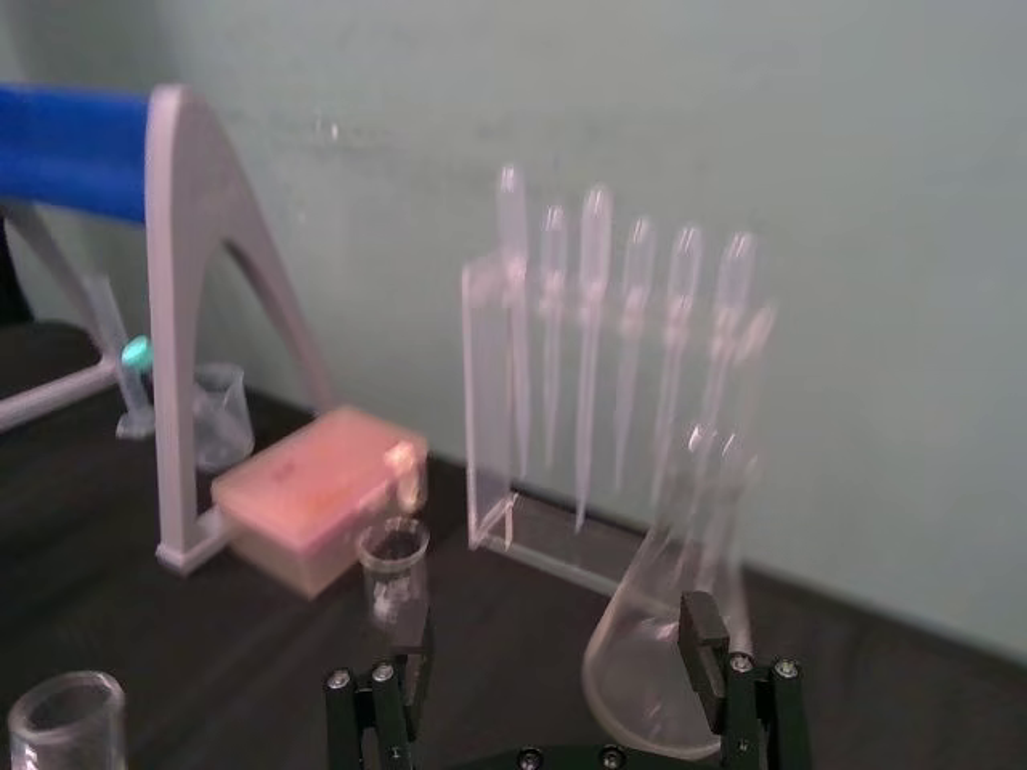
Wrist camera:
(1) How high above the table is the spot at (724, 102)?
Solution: about 24.8 centimetres
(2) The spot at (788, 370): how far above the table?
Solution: about 1.7 centimetres
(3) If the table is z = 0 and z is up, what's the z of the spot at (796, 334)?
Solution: about 5.4 centimetres
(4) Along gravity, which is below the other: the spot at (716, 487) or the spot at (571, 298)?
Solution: the spot at (716, 487)
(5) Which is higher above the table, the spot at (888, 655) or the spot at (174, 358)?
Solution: the spot at (174, 358)
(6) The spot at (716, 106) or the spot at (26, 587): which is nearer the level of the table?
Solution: the spot at (26, 587)
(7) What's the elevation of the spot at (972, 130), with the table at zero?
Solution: about 23.8 centimetres
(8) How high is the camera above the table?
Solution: about 29.8 centimetres
